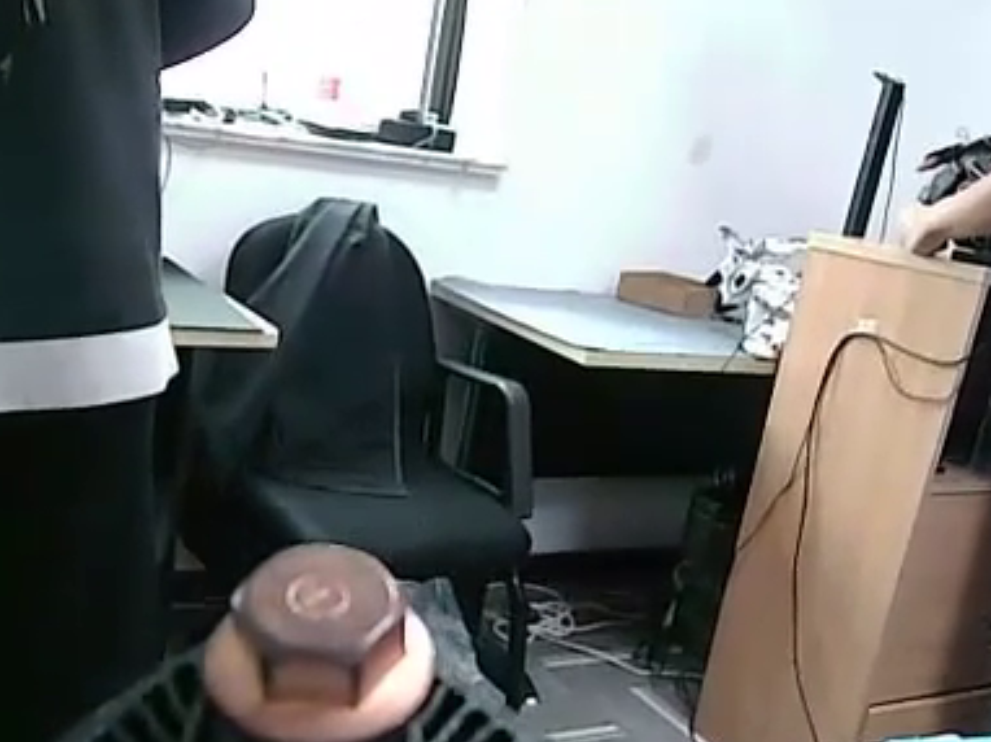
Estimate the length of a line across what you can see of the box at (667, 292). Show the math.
Actual size: about 19.2 cm
Opposite edges: (618, 280), (714, 304)
Size in pixels = sqrt((714 - 618)^2 + (304 - 280)^2) = 99 px
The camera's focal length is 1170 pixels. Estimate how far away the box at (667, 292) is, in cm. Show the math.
Distance from the camera = focal length * actual size / size in pixels = 1170 * 19.2 / 99 = 226.9 cm
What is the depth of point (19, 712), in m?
0.943
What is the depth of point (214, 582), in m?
2.032
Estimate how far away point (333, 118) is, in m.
1.986
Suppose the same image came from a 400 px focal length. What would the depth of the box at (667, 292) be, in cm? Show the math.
Distance from the camera = focal length * actual size / size in pixels = 400 * 19.2 / 99 = 77.6 cm
